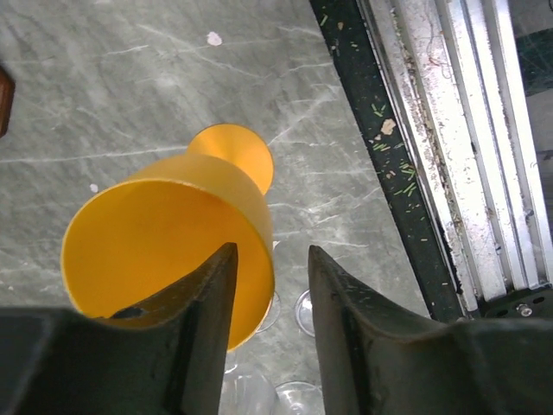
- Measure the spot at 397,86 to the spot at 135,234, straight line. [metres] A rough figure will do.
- They're about 0.22 metres apart.
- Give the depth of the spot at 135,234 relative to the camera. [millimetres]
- Looks like 161 millimetres.
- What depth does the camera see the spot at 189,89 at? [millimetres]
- Somewhere near 260 millimetres.
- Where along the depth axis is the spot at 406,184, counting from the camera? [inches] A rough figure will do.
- 12 inches from the camera.
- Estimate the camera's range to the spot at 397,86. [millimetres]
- The camera is 261 millimetres from the spot at 397,86.
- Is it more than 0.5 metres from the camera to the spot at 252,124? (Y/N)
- N
